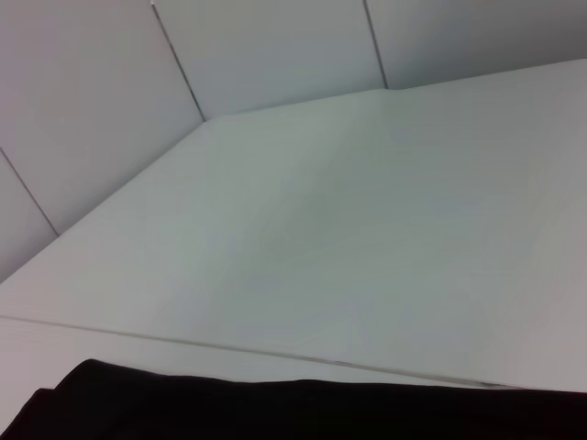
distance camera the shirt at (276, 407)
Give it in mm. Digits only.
411

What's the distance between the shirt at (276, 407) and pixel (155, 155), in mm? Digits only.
731

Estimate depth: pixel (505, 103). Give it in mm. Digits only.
725

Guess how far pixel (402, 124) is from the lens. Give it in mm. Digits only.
784

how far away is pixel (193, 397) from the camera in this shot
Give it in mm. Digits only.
449

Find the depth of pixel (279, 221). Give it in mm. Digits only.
663

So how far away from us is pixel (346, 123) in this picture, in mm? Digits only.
862

